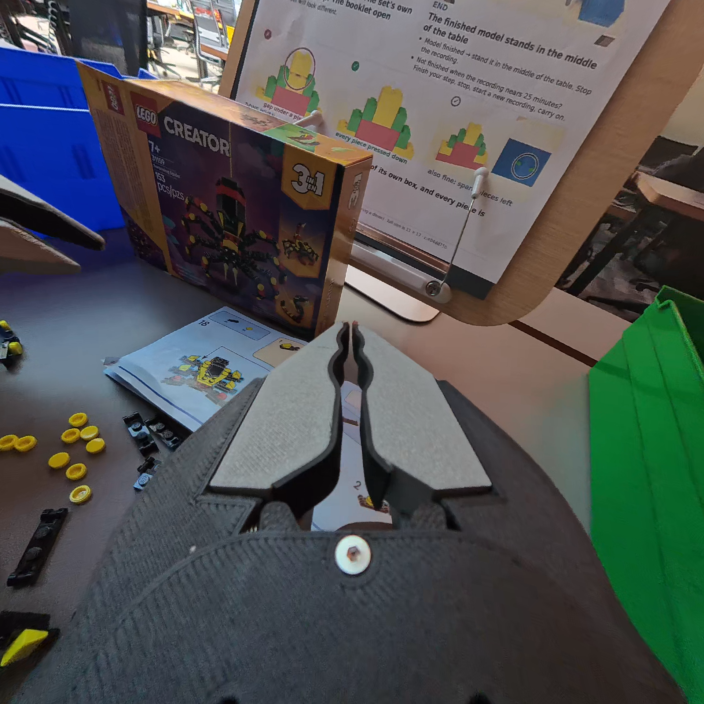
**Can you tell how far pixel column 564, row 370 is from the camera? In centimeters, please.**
Along the camera's viewing axis, pixel column 564, row 370 is 31.5 centimeters out.

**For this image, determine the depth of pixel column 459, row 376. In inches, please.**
The estimated depth of pixel column 459, row 376 from the camera is 10.8 inches.

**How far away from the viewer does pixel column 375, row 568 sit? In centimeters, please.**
Pixel column 375, row 568 appears at a camera distance of 4.8 centimeters.

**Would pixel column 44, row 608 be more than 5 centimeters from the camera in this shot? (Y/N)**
Y

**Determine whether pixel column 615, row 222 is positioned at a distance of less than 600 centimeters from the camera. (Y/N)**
Y

